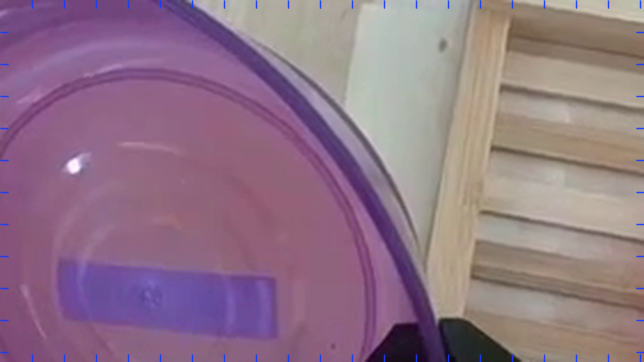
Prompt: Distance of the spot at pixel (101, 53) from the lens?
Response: 12.0 centimetres.

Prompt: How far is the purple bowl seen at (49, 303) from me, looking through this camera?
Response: 13.7 centimetres.

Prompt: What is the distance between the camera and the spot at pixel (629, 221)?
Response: 28.9 centimetres.

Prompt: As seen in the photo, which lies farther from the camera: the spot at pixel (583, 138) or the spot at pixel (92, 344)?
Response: The spot at pixel (583, 138).

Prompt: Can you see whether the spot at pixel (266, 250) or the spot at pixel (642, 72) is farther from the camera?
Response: The spot at pixel (642, 72).

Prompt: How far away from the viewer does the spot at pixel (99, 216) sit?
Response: 13.3 centimetres.

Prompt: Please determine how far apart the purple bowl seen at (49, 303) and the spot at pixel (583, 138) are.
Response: 22.8 centimetres.

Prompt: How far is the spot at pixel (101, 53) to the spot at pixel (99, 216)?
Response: 3.0 centimetres.

